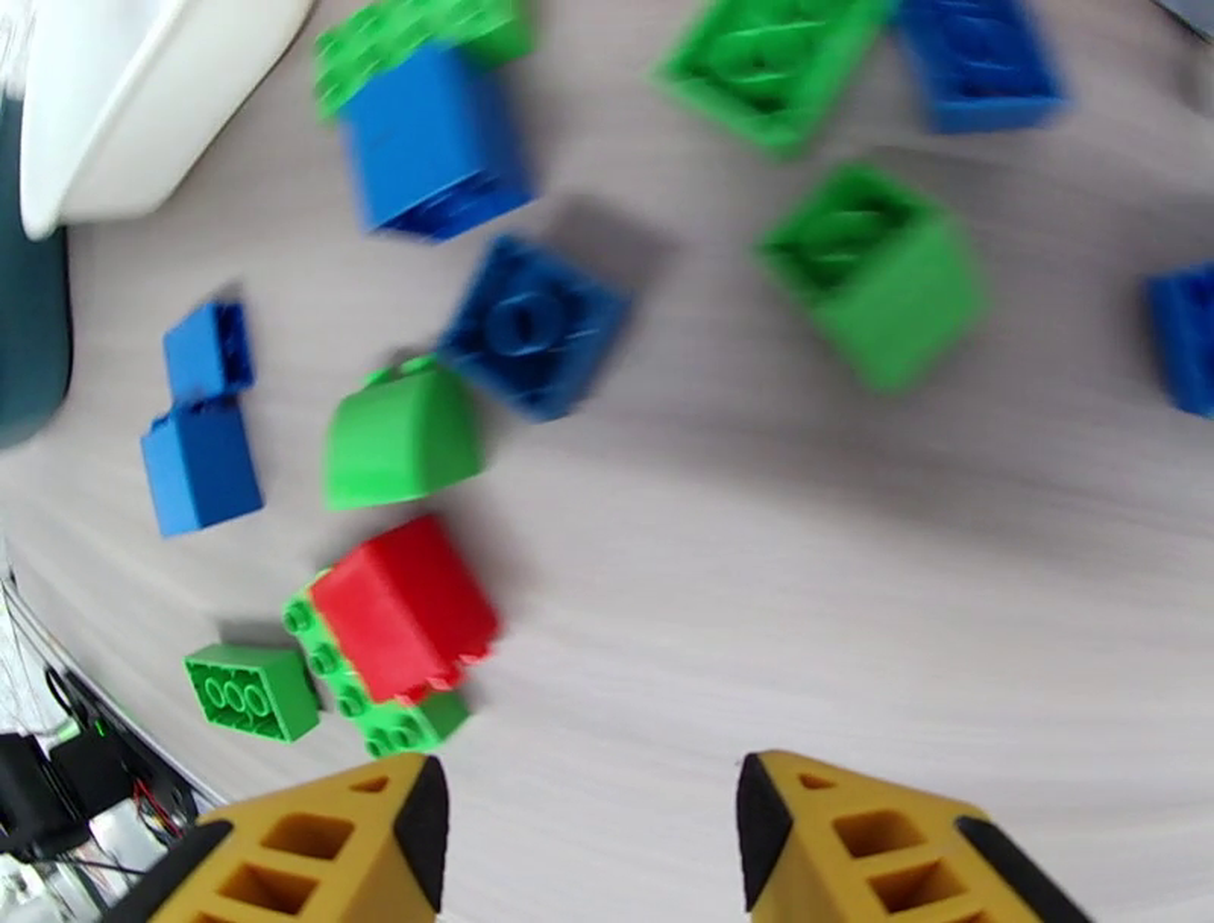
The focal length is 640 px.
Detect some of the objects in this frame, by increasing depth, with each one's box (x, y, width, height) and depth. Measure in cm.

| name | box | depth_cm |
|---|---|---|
| blue toy brick | [895, 0, 173, 134] | 9.1 |
| green toy brick | [759, 164, 226, 226] | 10.0 |
| green toy brick | [656, 0, 236, 156] | 11.1 |
| blue toy brick | [341, 41, 190, 199] | 12.3 |
| green toy brick | [314, 0, 220, 120] | 13.3 |
| blue toy brick | [437, 235, 191, 187] | 13.9 |
| green toy brick | [325, 355, 158, 155] | 14.0 |
| red toy brick | [311, 515, 188, 189] | 15.0 |
| green toy brick | [284, 591, 185, 168] | 17.5 |
| blue toy brick | [141, 398, 122, 139] | 17.9 |
| blue toy brick | [164, 302, 91, 102] | 18.2 |
| green toy brick | [185, 644, 134, 98] | 19.2 |

